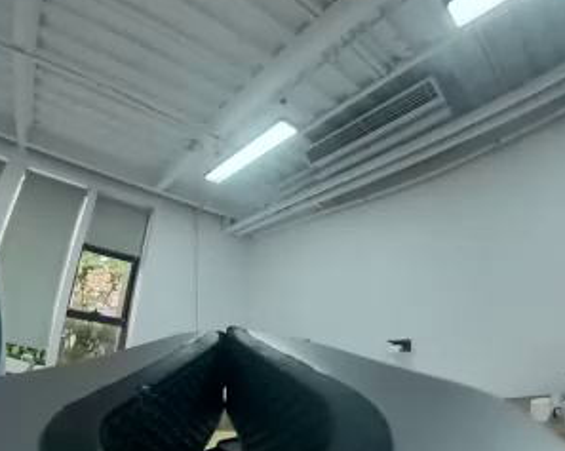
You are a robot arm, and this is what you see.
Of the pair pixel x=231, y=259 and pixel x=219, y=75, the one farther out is pixel x=231, y=259.
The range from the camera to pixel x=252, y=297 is 16 feet.
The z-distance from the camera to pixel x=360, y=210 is 12 feet.
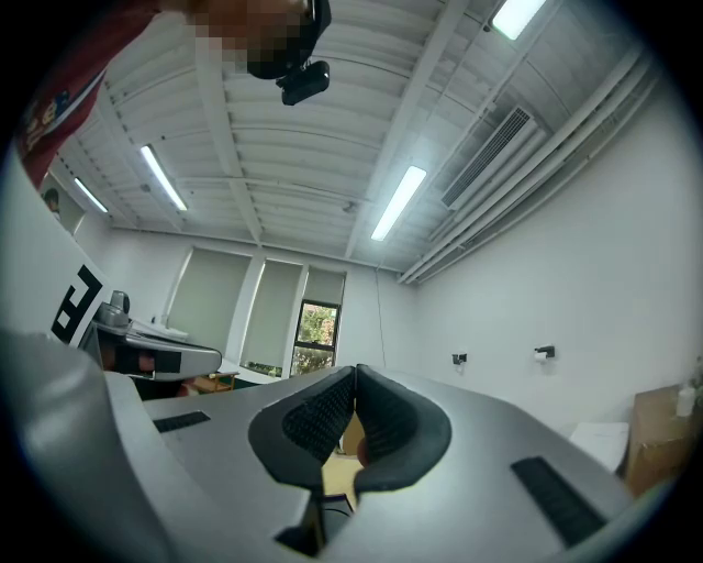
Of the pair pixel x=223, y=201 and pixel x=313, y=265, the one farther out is pixel x=313, y=265.
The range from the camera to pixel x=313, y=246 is 12 feet.
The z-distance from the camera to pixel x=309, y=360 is 11 feet.
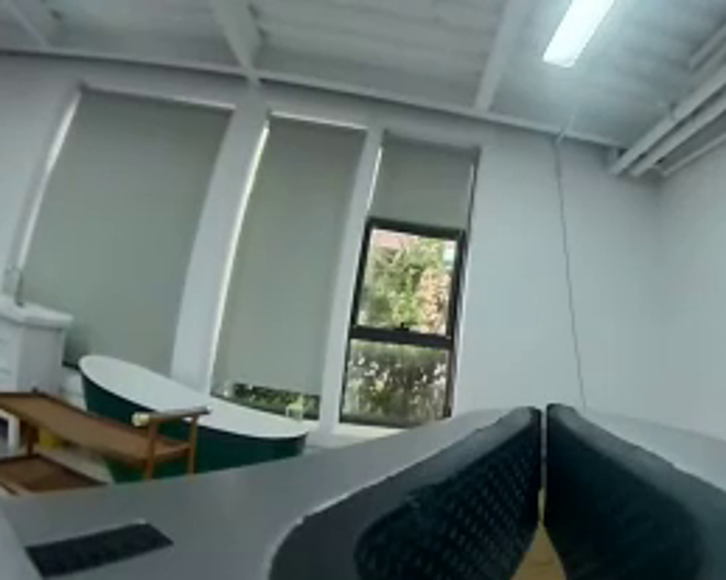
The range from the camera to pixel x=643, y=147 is 9 feet.
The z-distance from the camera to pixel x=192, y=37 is 12 feet.
